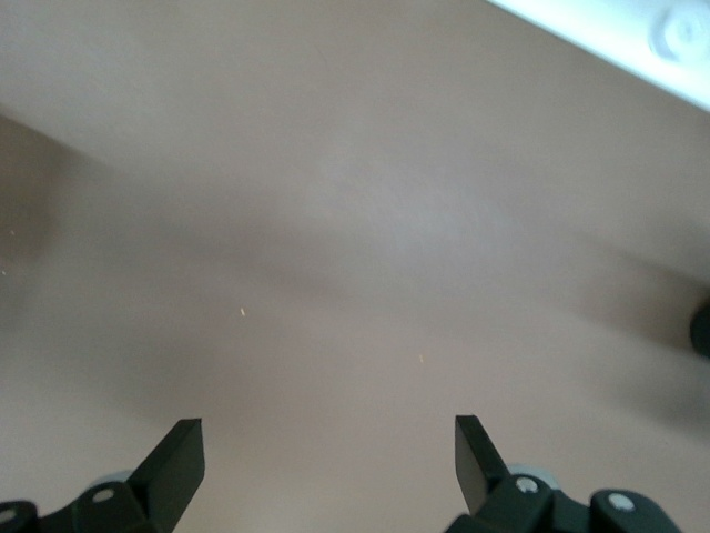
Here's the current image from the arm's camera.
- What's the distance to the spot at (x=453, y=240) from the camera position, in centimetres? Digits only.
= 56.1
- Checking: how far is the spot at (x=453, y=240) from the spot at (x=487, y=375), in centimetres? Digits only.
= 19.3
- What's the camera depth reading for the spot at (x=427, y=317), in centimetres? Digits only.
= 57.4
